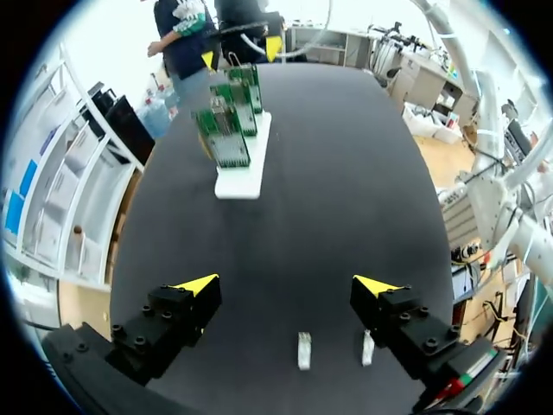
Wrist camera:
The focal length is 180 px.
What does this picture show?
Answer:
A wide-angle view of a dark tabletop with green circuit boards standing in a white holder, two small pale objects near the black and yellow grippers, and shelves and people in the background.
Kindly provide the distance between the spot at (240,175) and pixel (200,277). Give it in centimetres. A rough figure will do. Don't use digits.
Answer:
nineteen centimetres
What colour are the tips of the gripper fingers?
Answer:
Yellow
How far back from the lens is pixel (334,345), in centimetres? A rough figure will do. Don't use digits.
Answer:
nineteen centimetres
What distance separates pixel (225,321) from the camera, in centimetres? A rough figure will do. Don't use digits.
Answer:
twenty-one centimetres
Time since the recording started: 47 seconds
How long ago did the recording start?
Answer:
The recording started 47 seconds ago.
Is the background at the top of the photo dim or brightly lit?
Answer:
The background at the top is very brightly lit and looks washed out.
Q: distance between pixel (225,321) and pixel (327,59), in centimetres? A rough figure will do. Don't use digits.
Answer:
three hundred twenty-two centimetres
